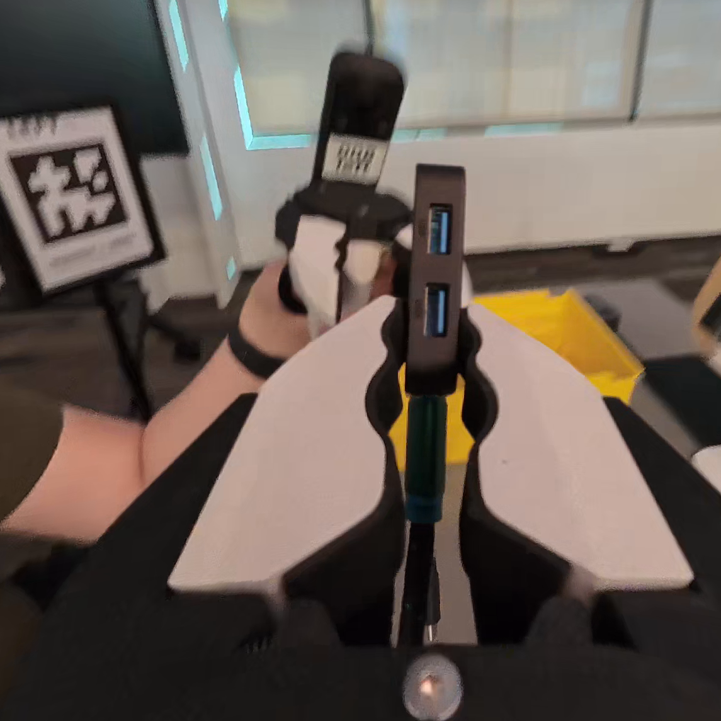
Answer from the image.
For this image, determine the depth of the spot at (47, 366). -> 2393 millimetres
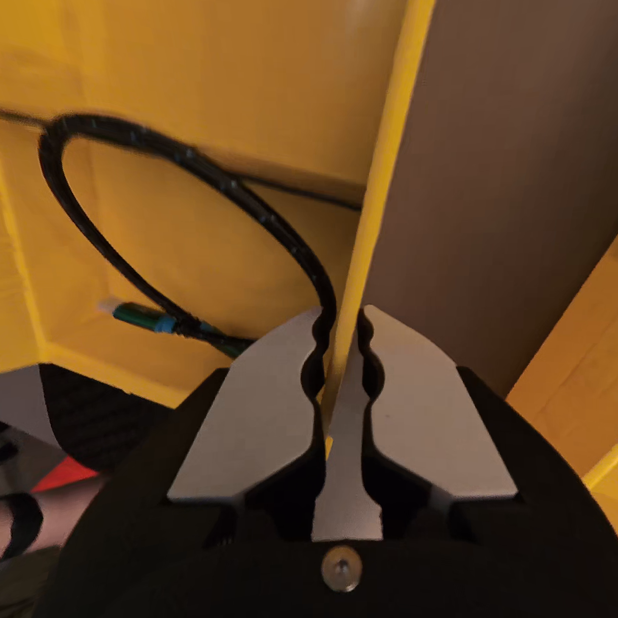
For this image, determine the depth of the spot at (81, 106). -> 199 millimetres
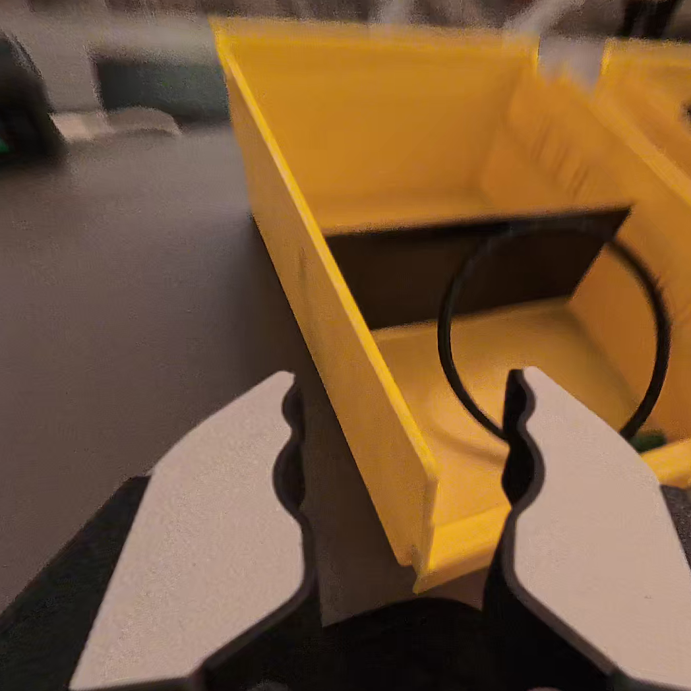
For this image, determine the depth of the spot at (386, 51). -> 350 millimetres
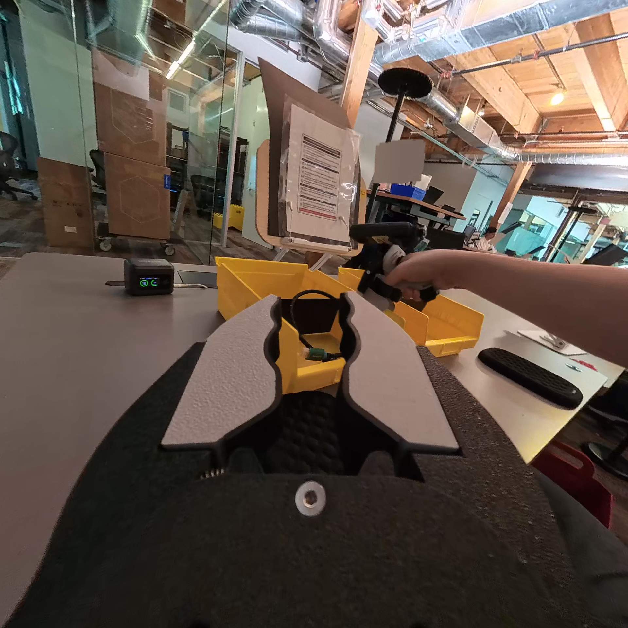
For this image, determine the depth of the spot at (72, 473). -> 205 millimetres
